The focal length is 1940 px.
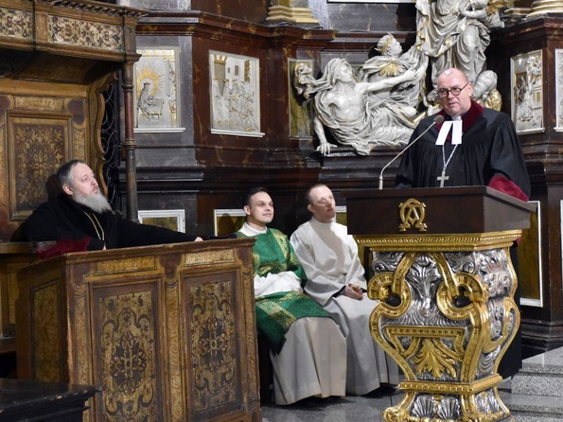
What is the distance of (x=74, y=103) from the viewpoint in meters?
12.5

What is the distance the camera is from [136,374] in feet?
30.7

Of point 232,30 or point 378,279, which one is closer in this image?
point 378,279

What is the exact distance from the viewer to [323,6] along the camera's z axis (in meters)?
15.6

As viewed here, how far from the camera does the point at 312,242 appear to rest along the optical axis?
44.2 ft

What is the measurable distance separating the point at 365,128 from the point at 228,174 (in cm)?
143

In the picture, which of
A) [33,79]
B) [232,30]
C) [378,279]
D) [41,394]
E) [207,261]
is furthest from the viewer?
[232,30]

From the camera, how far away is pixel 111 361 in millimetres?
9144

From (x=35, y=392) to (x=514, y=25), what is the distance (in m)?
10.1

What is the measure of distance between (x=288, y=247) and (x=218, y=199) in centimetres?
117

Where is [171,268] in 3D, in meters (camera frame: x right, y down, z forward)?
(-0.55, 0.29, 9.79)

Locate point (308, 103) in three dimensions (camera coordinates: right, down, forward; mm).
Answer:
(213, -834, 15038)

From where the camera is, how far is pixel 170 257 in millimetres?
9793

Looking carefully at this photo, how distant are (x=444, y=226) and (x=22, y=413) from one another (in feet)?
11.6

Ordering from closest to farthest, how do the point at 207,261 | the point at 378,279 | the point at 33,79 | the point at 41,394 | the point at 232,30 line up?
the point at 41,394
the point at 378,279
the point at 207,261
the point at 33,79
the point at 232,30

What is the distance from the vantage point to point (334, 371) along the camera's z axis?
39.7ft

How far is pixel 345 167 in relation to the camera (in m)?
14.8

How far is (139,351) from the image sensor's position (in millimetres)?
9420

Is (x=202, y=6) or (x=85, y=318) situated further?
(x=202, y=6)

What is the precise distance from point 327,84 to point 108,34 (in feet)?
10.7

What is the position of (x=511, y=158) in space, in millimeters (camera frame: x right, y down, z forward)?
(1197, -273, 10082)

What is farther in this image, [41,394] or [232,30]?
[232,30]

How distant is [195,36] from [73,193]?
2.81 m
